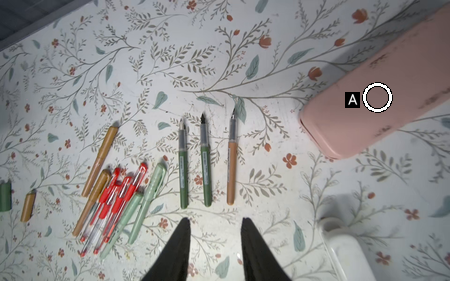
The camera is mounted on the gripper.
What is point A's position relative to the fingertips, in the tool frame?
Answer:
right: 15.4 cm, up: 5.3 cm, forward: 9.2 cm
